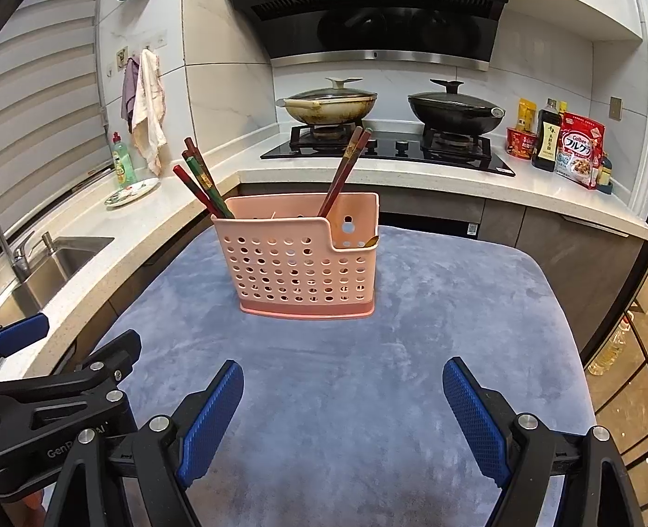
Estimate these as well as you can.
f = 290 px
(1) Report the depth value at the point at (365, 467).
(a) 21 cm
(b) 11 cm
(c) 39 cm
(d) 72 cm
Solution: (a) 21 cm
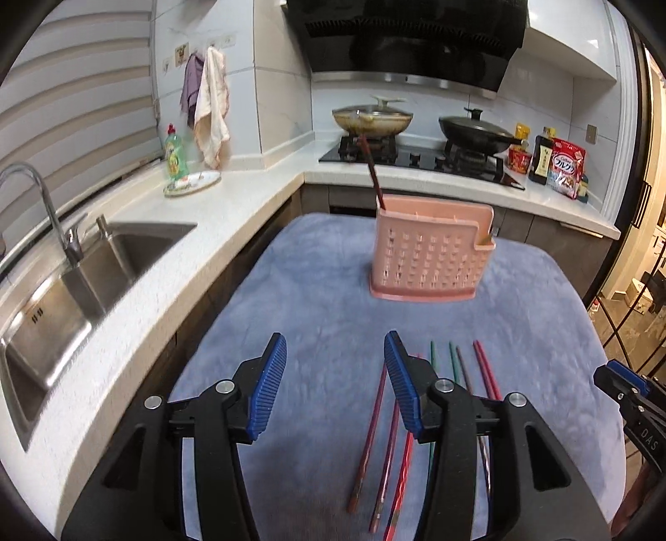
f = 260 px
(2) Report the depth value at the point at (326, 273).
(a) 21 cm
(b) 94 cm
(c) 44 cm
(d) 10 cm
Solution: (c) 44 cm
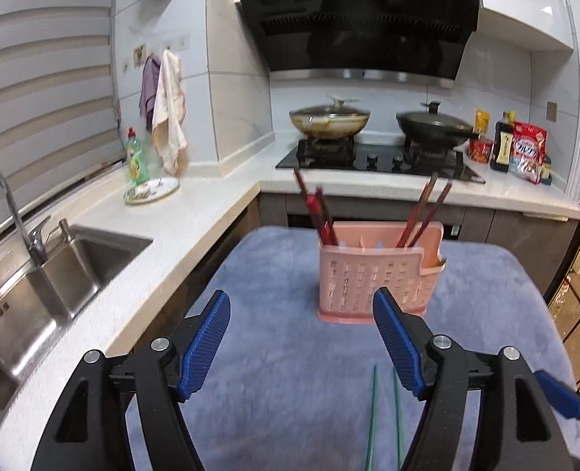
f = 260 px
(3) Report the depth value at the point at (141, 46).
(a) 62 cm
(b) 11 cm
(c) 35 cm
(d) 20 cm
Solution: (a) 62 cm
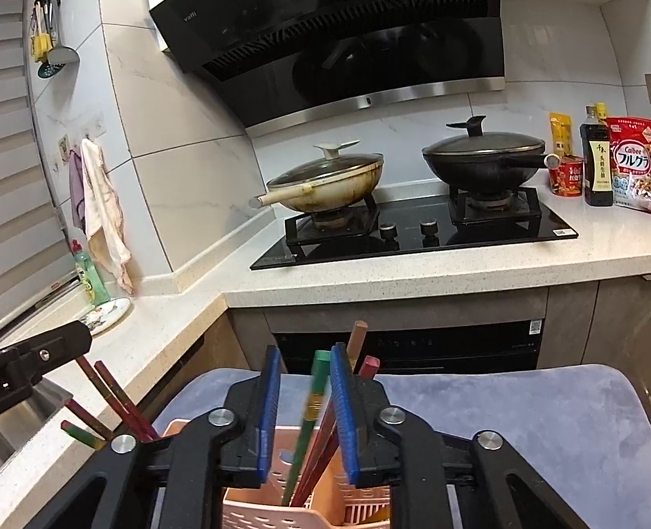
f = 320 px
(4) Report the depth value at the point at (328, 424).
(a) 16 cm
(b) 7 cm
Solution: (a) 16 cm
